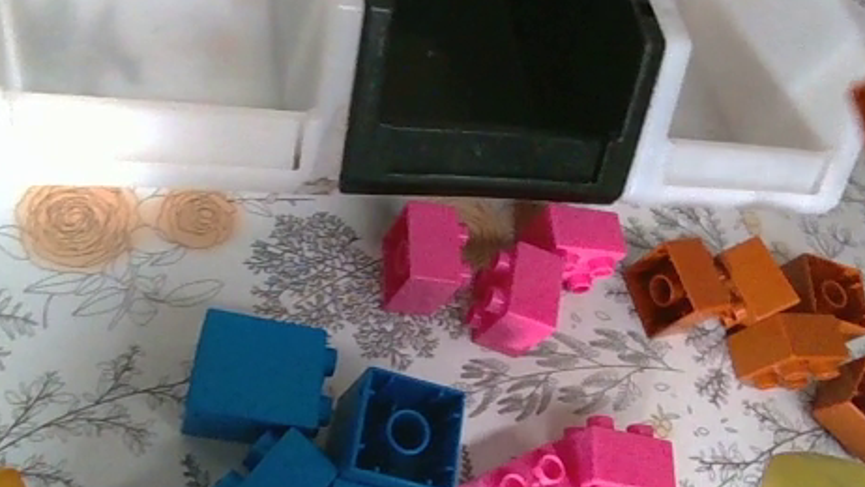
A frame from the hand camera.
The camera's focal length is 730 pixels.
(1) Which is horizontally closer to the image's left edge, the blue brick @ (257,375) or the pink brick @ (424,268)?
Solution: the blue brick
(2) If you're looking at the pink brick @ (424,268) in the image and want to look at the blue brick @ (257,375) next, which way do you shift your gaze, left or right?
Solution: left
(3) Starting a slow downward pan at the top of the picture, which would a viewer see before the other: the pink brick @ (424,268) or the blue brick @ (257,375)?
Solution: the pink brick
